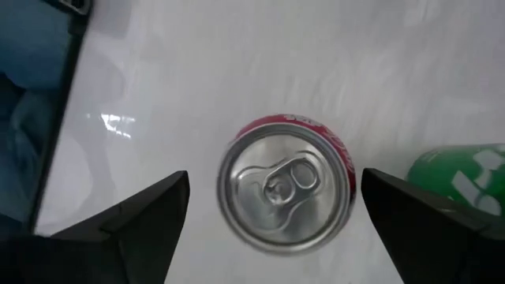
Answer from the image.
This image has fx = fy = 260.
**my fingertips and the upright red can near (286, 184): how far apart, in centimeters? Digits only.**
0.7

